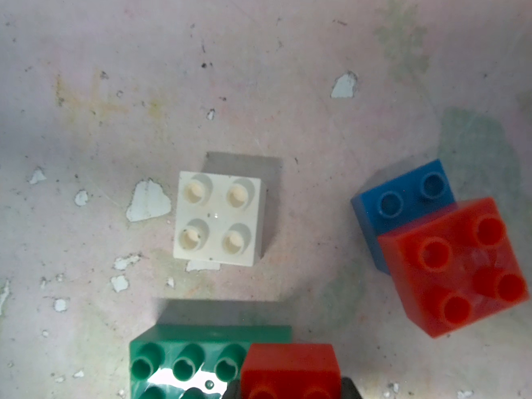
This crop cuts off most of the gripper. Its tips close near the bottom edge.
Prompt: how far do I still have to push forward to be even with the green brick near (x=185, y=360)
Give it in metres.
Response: Approx. 0.015 metres

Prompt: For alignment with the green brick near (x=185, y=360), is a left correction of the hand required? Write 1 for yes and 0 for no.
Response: 1

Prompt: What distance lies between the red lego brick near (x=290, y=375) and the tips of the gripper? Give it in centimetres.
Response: Approx. 1.4 centimetres

